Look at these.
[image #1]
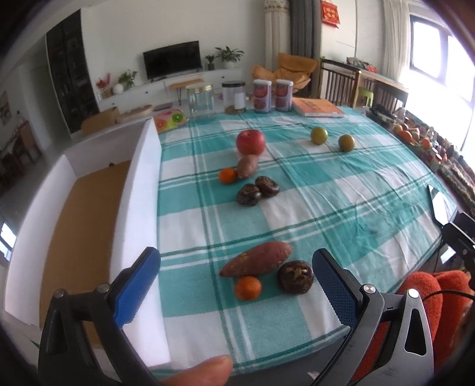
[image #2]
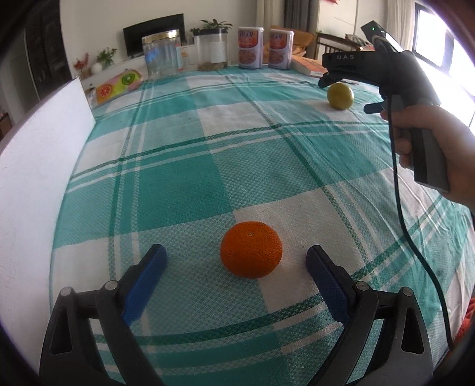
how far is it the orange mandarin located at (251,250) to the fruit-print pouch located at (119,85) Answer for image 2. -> I'd say 0.441 m.
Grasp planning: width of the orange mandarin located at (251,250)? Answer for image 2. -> Roughly 0.034 m.
